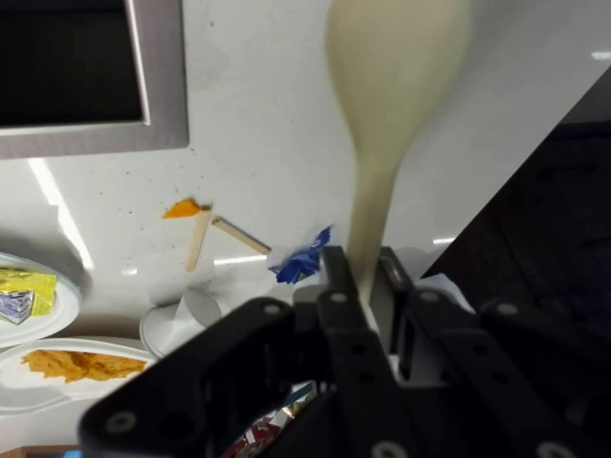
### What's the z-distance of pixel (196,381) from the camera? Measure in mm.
around 92 millimeters

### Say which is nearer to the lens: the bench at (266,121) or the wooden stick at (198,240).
the bench

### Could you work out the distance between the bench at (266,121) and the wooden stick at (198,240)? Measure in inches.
around 4.2 inches

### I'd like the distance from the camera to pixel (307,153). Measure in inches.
around 9.4 inches

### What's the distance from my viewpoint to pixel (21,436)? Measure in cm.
around 65.3 centimeters

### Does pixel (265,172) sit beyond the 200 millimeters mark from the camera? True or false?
true

